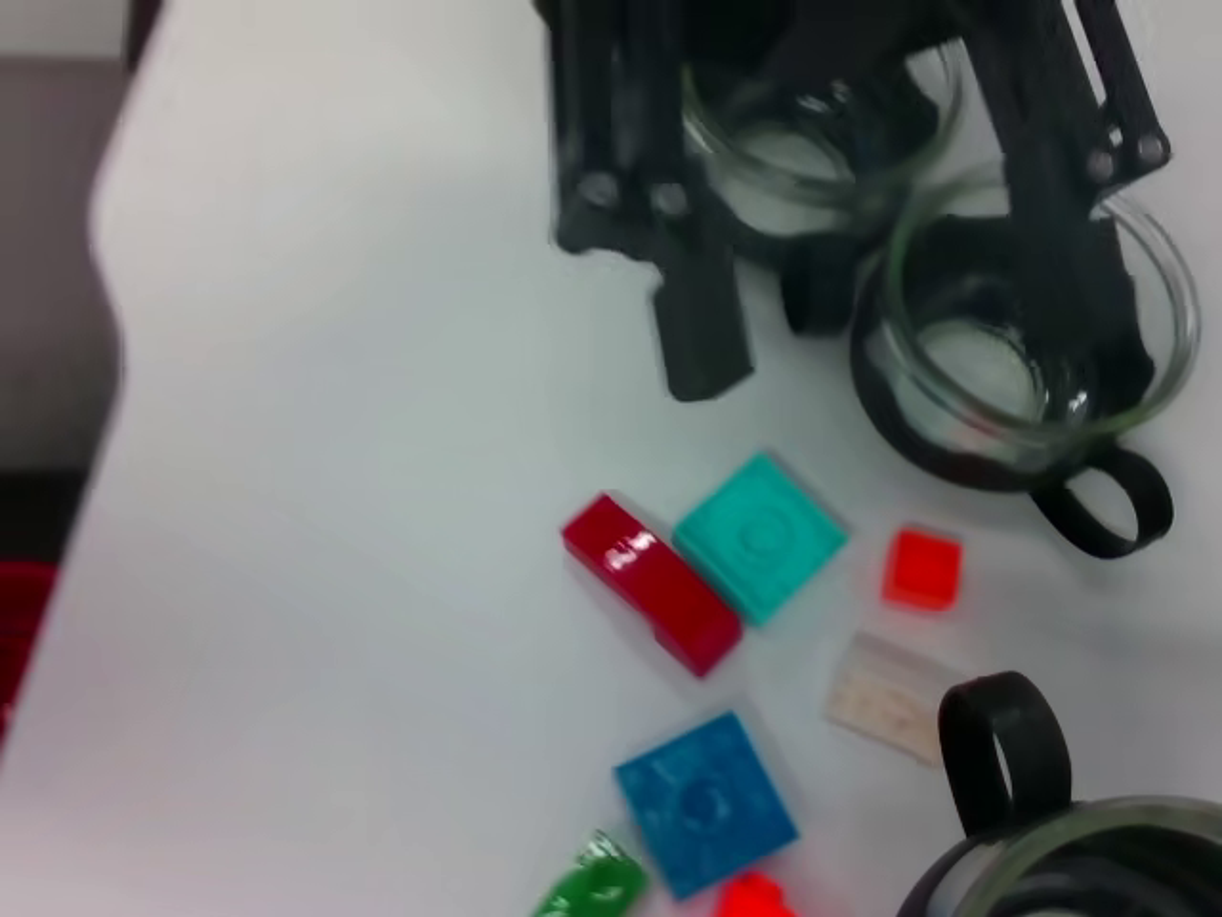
[request] If a cover slid in from the right edge of the image, would the black handle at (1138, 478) be hidden before or after the blue block at (707, 807)?
[reply] Before
[request] Right or left: which direction should I push the black handle to widen its gap from the photo's centre line?
[reply] Right
